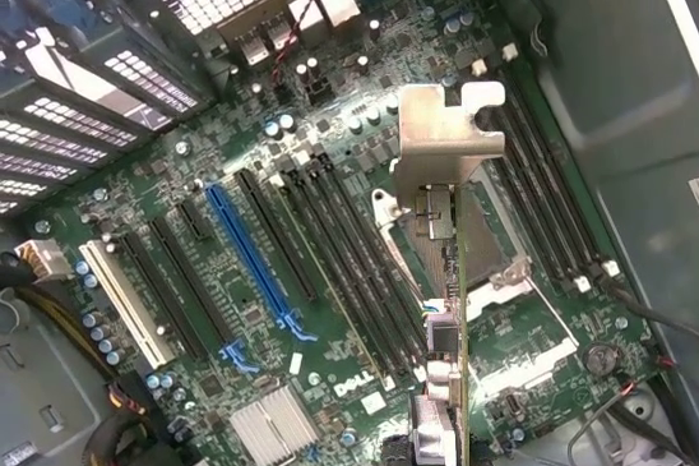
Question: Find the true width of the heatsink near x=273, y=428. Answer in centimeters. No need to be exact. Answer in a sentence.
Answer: The heatsink near x=273, y=428 is approximately 5 cm in width.

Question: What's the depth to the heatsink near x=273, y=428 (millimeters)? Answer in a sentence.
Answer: Along the camera's viewing axis, the heatsink near x=273, y=428 is 320 mm out.

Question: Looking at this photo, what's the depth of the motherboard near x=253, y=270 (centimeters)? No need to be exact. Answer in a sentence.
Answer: The range from the camera to the motherboard near x=253, y=270 is 31 cm.

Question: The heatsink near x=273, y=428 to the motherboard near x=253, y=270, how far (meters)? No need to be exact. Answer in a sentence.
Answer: The 3D distance between the heatsink near x=273, y=428 and the motherboard near x=253, y=270 comes to 0.10 m.

